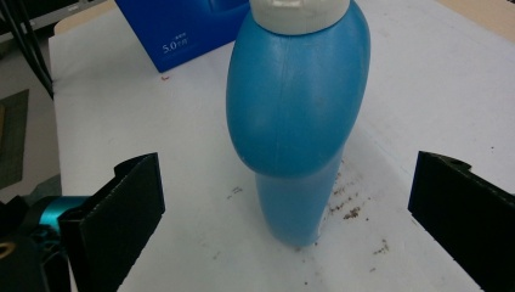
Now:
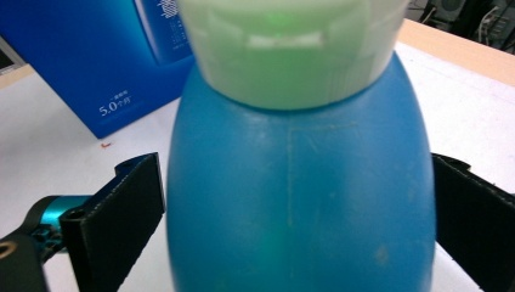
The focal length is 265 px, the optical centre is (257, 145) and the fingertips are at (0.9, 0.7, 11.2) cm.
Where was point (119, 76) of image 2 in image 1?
[181, 19]
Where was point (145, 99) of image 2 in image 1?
[198, 41]
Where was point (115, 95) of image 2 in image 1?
[176, 36]
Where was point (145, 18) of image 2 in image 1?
out of view
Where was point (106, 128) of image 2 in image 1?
[166, 64]
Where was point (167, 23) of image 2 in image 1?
out of view
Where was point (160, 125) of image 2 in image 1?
[209, 66]
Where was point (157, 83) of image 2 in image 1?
[209, 28]
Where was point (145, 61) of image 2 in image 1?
[202, 9]
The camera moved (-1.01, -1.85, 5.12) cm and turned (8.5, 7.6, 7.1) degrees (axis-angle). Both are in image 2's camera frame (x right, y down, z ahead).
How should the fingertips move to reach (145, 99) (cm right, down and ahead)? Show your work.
In image 1: (198, 41)
Lens distortion: small
With the camera's turn undone = (198, 41) rotated by (-8.5, -7.6, -7.1) degrees = (153, 91)
Shift in x = 153 - 145 = 8 px, too small to triangulate
Depth ≈ 28.4 cm
Right of the camera = (x - centre x) × depth / focal length = (145 - 257) × 28.4 / 265 = -12.0 cm
Down from the camera = (y - centre y) × depth / focal length = (99 - 145) × 28.4 / 265 = -4.9 cm
From the fingertips = (right, down, depth) - fingertips = (-12.0, -4.9, 28.4) - (0.9, 0.7, 11.2) = (-12.9, -5.6, 17.2) cm
If I closed now, would that point be between the fingertips? no
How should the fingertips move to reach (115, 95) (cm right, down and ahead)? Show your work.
In image 1: (176, 36)
Lens distortion: small
With the camera's turn undone = (176, 36) rotated by (-8.5, -7.6, -7.1) degrees = (130, 88)
Shift in x = 130 - 115 = 15 px
Pixels from centre = 130 - 257 = -127 px
Depth = (focal length × move right - pixels from centre × move ahead) / shift = (265 × (-1.01) - (-127) × 5.12) / 15 = (-267.65 - (-650.24)) / 15 = 382.59 / 15 = 25.5 cm
Right of the camera = (x - centre x) × depth / focal length = (115 - 257) × 25.5 / 265 = -13.7 cm
Down from the camera = (y - centre y) × depth / focal length = (95 - 145) × 25.5 / 265 = -4.8 cm
From the fingertips = (right, down, depth) - fingertips = (-13.7, -4.8, 25.5) - (0.9, 0.7, 11.2) = (-14.6, -5.5, 14.3) cm
If I closed now, would that point be between the fingertips? no
